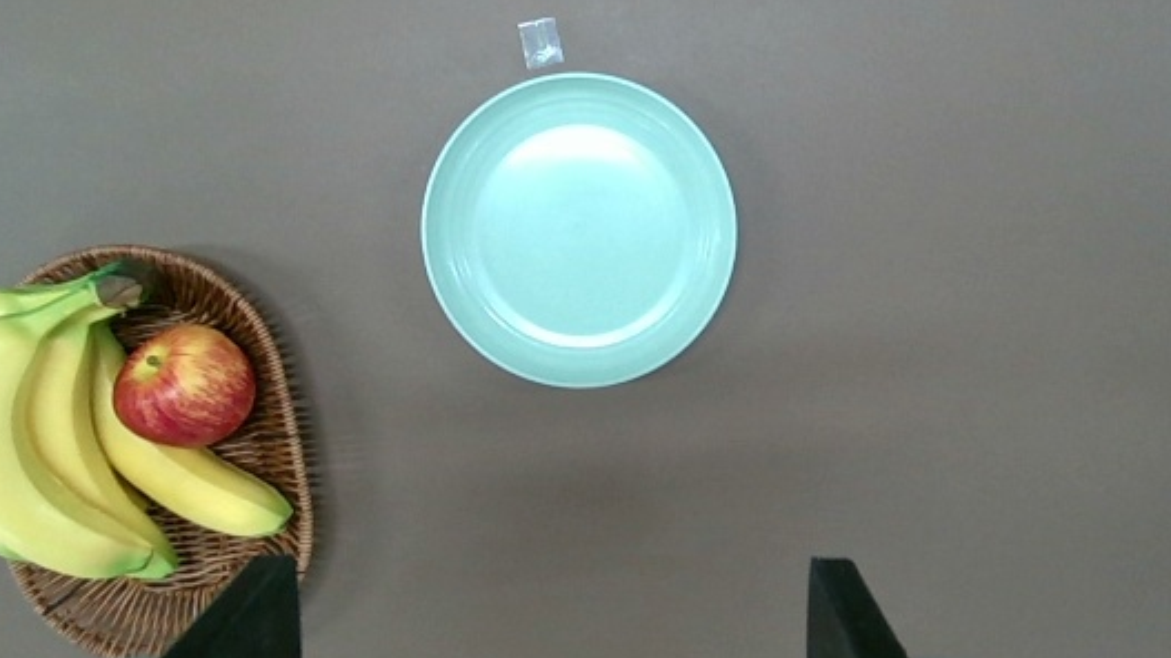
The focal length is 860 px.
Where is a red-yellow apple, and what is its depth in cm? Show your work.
Position in the image: (187, 383)
Edges: (142, 345), (230, 433)
Span in pixels = √((230 - 142)² + (433 - 345)²) = 124 px
Actual span ≈ 7.5 cm
Depth = focal length × actual span / span in pixels = 860 × 7.5 / 124 = 52.0 cm
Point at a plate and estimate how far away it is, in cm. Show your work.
Position in the image: (576, 207)
Edges: (423, 231), (736, 231)
Span in pixels = 736 - 423 = 313 px
Actual span ≈ 19.7 cm
Depth = focal length × actual span / span in pixels = 860 × 19.7 / 313 = 54.1 cm
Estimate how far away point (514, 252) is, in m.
0.56
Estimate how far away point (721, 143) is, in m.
0.56
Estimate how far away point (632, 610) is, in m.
0.58
